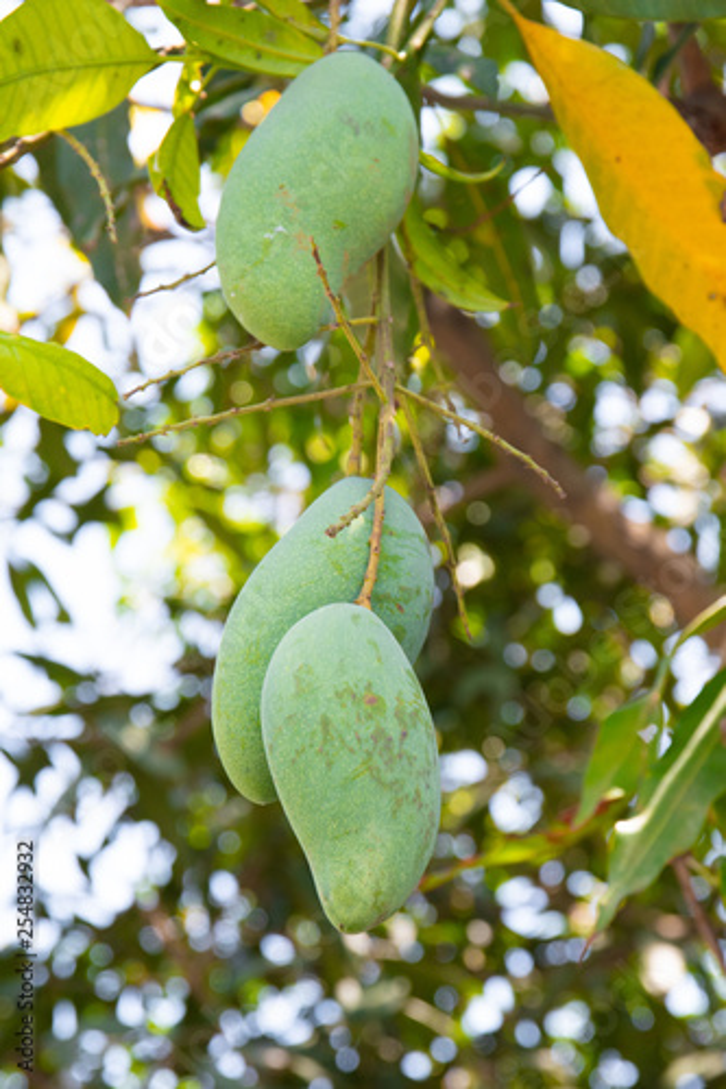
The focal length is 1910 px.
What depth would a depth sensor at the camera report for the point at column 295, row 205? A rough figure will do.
708 millimeters
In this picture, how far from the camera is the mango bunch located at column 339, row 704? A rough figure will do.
641 millimeters
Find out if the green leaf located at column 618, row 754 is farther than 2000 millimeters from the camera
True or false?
false
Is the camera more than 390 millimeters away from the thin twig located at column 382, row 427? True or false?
true
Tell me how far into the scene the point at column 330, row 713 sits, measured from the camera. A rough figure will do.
640 millimeters
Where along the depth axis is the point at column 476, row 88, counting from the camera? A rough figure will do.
1044 millimeters
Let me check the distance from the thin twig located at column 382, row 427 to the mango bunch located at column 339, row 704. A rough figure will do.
114 millimeters
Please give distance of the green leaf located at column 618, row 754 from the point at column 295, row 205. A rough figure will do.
405 millimeters
